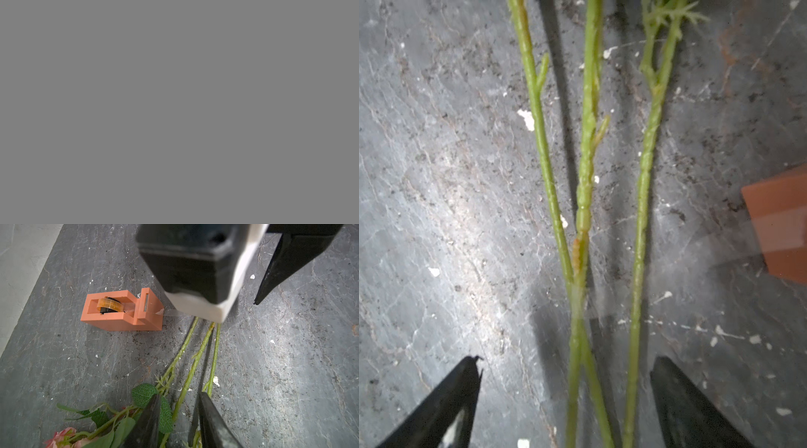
The axial distance from the jaws to the small orange block-shaped tape dispenser at pixel column 120, row 320 is 10.4 centimetres.
In the camera picture, the vertical way to aim at the small orange block-shaped tape dispenser at pixel column 120, row 320 is up.
Compared with the fingertips, the small orange block-shaped tape dispenser at pixel column 120, row 320 sits off to the side by 8.4 centimetres to the left.
